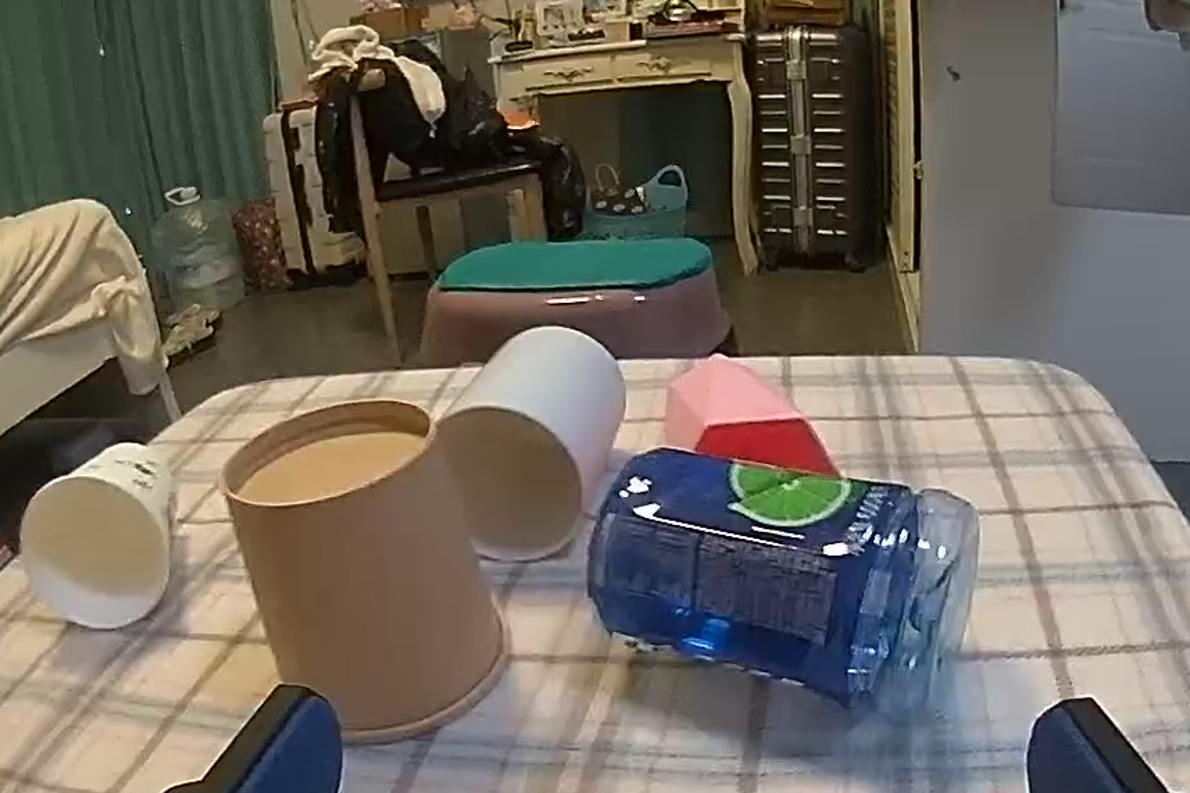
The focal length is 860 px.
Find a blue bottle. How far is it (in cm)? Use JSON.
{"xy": [824, 583], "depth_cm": 22.5}
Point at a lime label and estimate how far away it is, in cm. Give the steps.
Pixel: (769, 495)
Edges: (732, 490), (844, 507)
Apparent size = sqrt((844 - 732)^2 + (507 - 490)^2) = 113 px
Physical size: about 3.4 cm
Depth = focal length * physical size / apparent size = 860 * 3.4 / 113 = 25.9 cm
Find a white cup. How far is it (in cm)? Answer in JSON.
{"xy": [99, 527], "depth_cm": 30.0}
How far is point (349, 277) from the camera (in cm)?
280.9
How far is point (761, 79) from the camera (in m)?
2.219
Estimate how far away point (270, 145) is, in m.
2.564
